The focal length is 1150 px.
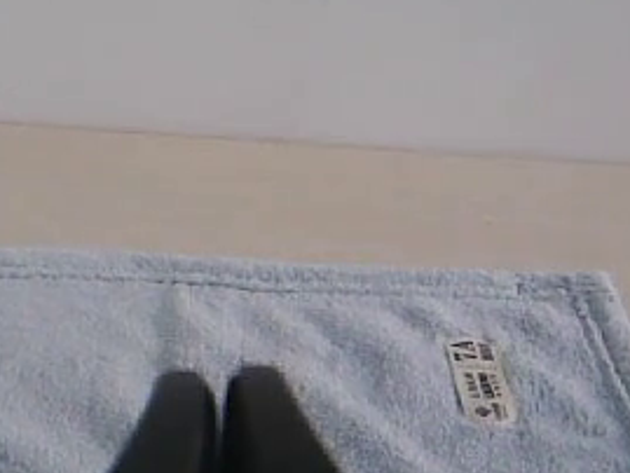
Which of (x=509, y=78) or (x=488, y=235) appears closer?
(x=488, y=235)

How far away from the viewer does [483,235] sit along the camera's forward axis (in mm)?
609

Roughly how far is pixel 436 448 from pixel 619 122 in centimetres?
30.5

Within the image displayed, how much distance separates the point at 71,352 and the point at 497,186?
28.2cm

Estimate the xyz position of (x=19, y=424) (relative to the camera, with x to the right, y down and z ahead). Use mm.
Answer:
(-113, 72, 443)

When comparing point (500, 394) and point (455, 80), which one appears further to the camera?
point (455, 80)

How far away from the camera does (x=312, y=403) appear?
47.1cm

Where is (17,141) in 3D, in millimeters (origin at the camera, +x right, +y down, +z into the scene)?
(-176, -56, 671)

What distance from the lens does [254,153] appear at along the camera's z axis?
0.677 m

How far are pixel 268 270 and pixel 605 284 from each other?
6.40 inches

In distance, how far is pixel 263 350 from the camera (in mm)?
501

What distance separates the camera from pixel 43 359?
0.482 m

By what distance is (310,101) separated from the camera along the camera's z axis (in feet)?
2.243

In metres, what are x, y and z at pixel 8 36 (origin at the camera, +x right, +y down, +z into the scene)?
(-0.182, -0.118, 0.667)

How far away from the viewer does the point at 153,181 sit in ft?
2.091

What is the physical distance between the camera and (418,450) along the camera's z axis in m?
0.453

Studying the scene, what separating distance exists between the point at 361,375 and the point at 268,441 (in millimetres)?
395

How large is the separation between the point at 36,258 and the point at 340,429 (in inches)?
7.25

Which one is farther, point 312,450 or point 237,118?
point 237,118

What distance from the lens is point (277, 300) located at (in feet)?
1.765

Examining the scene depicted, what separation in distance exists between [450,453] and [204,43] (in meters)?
0.311

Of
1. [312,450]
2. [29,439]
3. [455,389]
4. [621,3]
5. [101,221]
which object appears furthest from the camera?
[621,3]

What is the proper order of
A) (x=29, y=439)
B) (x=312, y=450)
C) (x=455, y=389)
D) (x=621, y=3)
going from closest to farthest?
(x=312, y=450) → (x=29, y=439) → (x=455, y=389) → (x=621, y=3)
